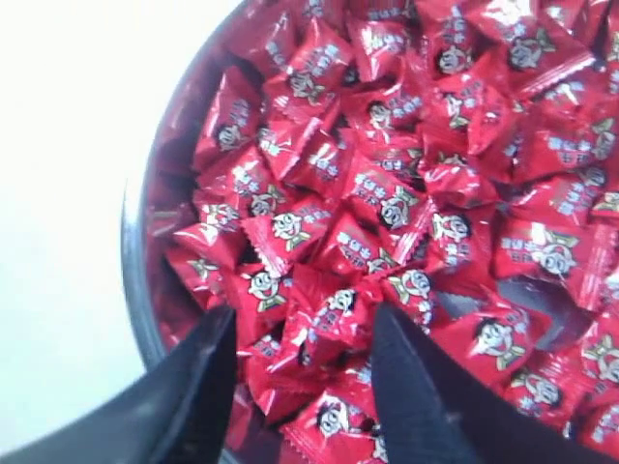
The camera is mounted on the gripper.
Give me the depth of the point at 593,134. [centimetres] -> about 16.7 centimetres
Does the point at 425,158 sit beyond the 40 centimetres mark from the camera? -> nope
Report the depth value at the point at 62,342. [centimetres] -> about 21.6 centimetres
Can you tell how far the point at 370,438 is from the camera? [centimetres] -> about 16.0 centimetres
